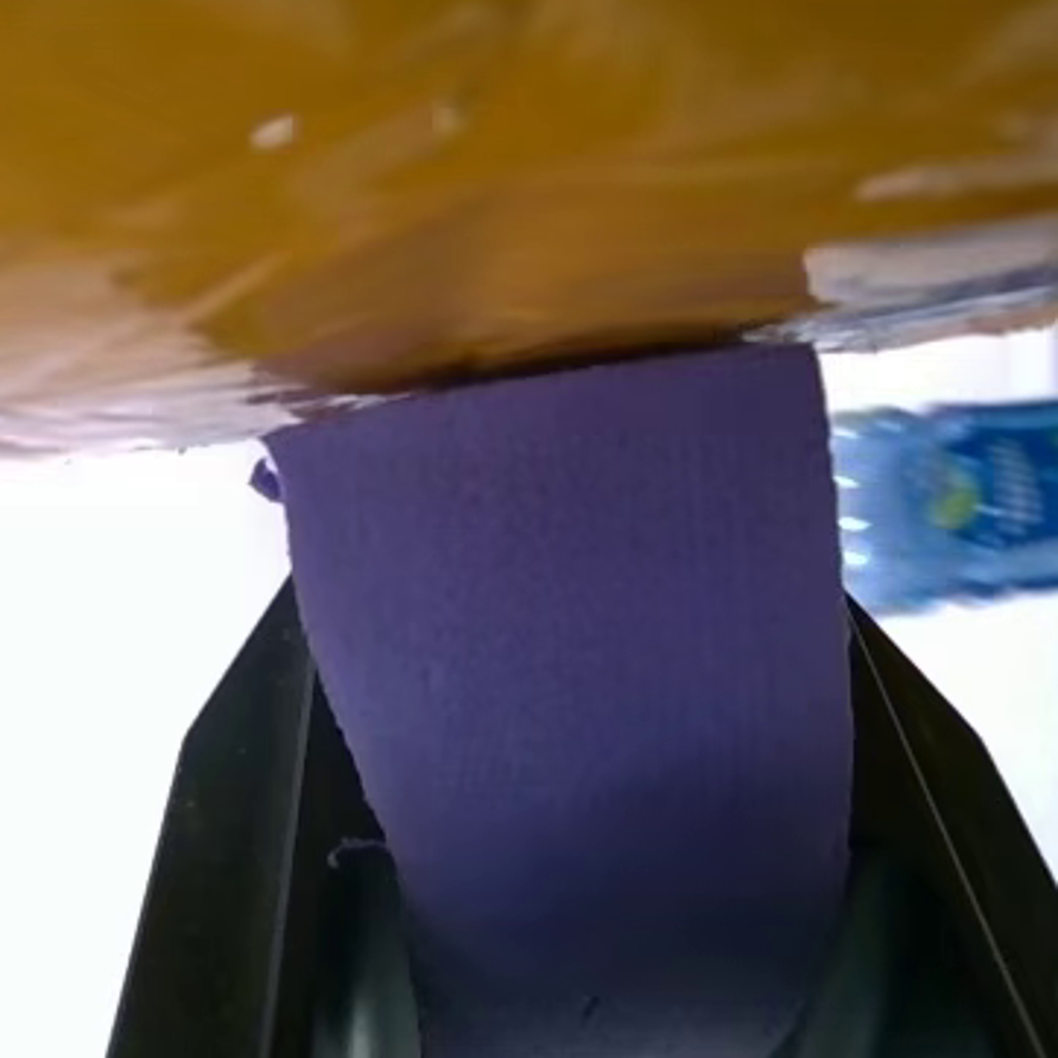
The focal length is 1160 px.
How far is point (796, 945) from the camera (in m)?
0.065
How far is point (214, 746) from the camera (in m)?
0.065
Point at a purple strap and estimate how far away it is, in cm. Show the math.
Position in the image: (571, 577)
Edge pixels: (359, 771), (844, 695)
Apparent size = √((844 - 359)² + (771 - 695)²) = 491 px
Real size ≈ 2.6 cm
Depth = focal length · real size / apparent size = 1160 · 2.6 / 491 = 6.1 cm
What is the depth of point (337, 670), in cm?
6.1
